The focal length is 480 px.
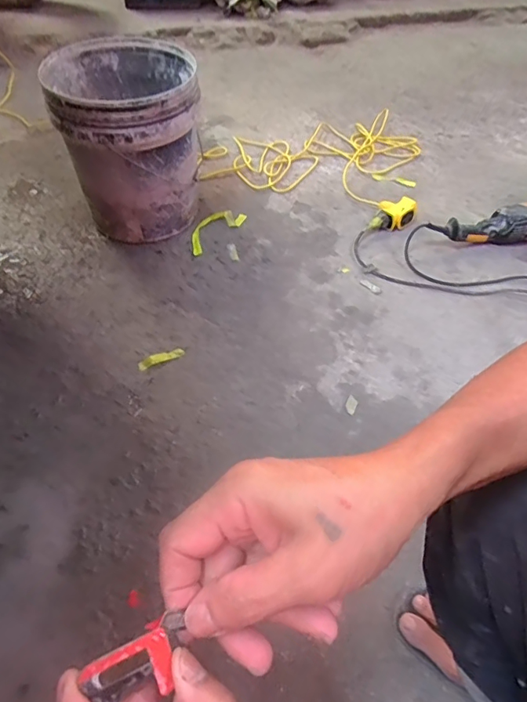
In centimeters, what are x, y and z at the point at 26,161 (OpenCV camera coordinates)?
(-61.3, -49.2, 122.9)

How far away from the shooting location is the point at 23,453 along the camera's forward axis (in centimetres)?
75.6

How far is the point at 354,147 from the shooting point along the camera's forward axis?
1.345 meters

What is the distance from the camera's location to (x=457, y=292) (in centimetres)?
100.0

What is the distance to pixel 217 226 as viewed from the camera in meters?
1.114

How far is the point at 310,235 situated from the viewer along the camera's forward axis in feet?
3.638

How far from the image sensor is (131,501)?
71.7cm

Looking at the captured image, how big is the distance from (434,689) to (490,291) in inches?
28.65

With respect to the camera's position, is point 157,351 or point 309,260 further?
point 309,260

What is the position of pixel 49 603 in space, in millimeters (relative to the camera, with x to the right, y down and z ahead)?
(-283, 335, 629)

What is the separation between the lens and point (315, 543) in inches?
8.21

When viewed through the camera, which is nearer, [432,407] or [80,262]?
[432,407]

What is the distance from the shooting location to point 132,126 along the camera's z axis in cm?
83.9

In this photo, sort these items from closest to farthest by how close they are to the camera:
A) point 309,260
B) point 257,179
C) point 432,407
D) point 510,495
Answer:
point 510,495, point 432,407, point 309,260, point 257,179

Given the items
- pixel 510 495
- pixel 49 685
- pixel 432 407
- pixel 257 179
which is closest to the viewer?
pixel 510 495

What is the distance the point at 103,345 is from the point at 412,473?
76.4cm

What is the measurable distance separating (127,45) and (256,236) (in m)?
0.462

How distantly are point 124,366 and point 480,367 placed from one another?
2.149 ft

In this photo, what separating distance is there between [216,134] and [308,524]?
136.3 cm

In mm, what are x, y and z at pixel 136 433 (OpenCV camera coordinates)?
(-210, 137, 789)

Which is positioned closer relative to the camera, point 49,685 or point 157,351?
point 49,685

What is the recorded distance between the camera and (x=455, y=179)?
50.97 inches

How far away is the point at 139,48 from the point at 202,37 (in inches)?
35.04
